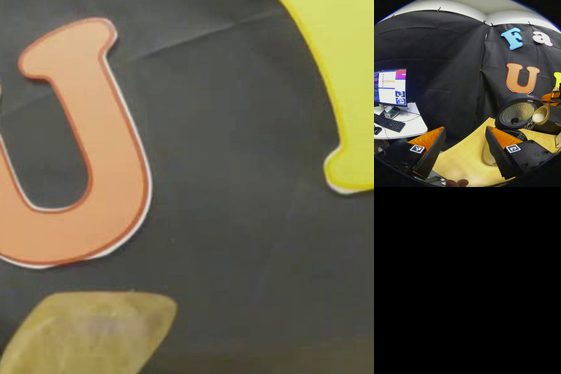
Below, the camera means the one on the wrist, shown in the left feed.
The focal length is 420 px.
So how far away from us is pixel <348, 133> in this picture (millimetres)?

About 435 millimetres.

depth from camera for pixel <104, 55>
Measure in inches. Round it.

The camera is 19 inches from pixel <104, 55>.

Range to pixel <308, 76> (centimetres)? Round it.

Estimated at 43 centimetres.

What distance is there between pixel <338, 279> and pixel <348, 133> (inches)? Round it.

7 inches or so.

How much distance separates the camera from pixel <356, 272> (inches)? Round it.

Somewhere near 18 inches.

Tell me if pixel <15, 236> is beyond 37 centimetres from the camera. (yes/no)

Yes

